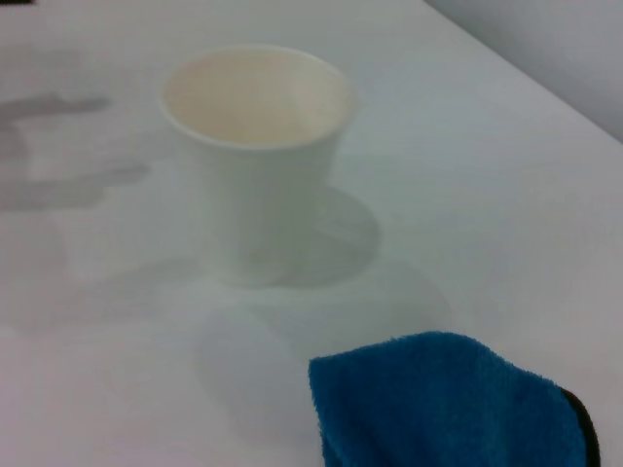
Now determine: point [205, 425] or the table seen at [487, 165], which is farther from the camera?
The table seen at [487, 165].
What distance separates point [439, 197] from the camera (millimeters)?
324 millimeters.
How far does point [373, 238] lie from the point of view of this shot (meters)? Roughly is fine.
0.29 meters.
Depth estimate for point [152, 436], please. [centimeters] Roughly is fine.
21 centimeters.
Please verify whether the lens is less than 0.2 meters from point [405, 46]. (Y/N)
N.
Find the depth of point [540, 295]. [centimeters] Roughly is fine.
28 centimeters.
